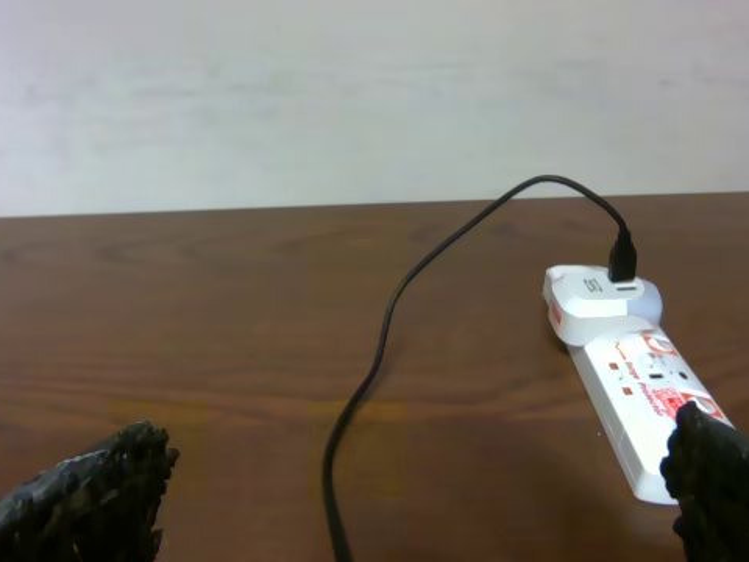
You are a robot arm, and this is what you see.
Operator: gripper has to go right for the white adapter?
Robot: yes
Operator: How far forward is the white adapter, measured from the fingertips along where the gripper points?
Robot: about 18.0 centimeters
